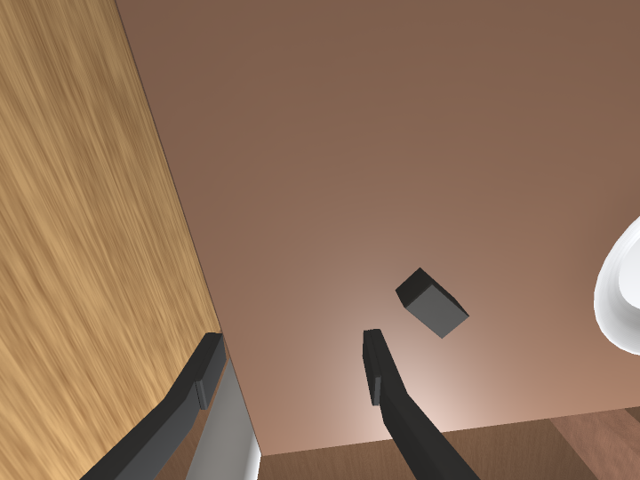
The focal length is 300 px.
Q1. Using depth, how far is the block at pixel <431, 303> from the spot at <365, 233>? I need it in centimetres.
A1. Going straight from the block at pixel <431, 303> to the spot at <365, 233> covers 7.3 cm.

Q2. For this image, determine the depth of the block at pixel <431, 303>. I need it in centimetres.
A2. The depth of the block at pixel <431, 303> is 22.9 cm.

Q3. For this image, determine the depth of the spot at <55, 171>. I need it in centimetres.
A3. The spot at <55, 171> sits 27.0 cm from the camera.

